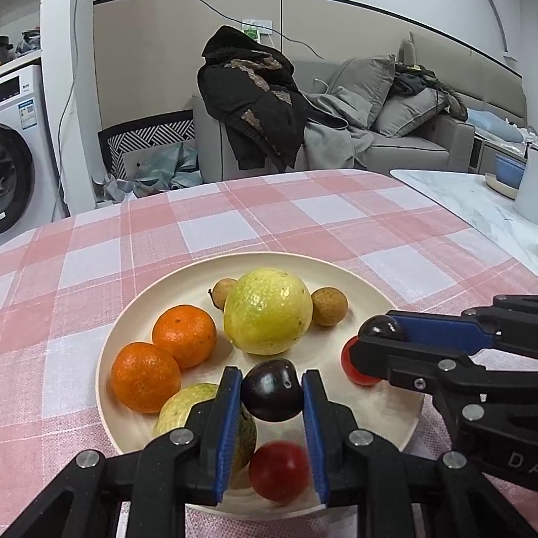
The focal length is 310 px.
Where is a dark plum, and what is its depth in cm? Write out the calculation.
Location: (271, 398)
Edge pixels: (261, 362), (280, 421)
Span in the image = √((280 - 261)² + (421 - 362)²) = 62 px
Physical span ≈ 2.6 cm
Depth = focal length · physical span / span in the image = 310 · 2.6 / 62 = 13.0 cm
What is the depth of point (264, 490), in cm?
13.4
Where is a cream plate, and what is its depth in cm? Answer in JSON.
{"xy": [361, 284], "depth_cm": 25.4}
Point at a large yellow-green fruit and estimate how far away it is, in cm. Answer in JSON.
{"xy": [267, 312], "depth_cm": 19.2}
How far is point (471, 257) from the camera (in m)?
0.352
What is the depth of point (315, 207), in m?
0.441
